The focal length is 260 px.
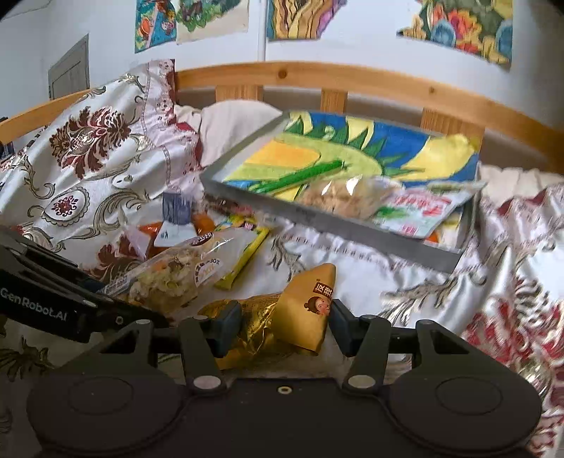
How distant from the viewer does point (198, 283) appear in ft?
0.610

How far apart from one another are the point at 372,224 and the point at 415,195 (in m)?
0.073

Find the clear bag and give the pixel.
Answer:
[176,271]

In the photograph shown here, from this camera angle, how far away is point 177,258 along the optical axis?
179mm

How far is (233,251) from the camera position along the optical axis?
0.211m

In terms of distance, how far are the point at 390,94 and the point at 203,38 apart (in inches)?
20.19

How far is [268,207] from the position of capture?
30.7 cm

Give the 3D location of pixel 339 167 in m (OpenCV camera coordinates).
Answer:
(0.076, -0.106, 0.358)

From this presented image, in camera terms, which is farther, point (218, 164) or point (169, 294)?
point (218, 164)

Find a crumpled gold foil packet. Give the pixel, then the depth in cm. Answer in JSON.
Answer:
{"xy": [300, 310], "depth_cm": 12.6}

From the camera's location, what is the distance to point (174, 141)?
1.346ft

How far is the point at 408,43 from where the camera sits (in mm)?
351

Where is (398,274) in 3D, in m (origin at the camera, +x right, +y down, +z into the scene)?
(0.102, 0.029, 0.223)

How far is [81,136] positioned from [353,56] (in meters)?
0.550

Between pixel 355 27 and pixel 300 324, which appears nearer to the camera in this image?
pixel 300 324

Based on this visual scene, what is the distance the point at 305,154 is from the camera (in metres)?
0.408

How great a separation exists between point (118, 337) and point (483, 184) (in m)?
0.337

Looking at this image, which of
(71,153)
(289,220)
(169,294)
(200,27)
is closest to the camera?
(169,294)

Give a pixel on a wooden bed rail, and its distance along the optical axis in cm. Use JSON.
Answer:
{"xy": [353, 81], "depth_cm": 39.1}

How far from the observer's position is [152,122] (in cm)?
45.9
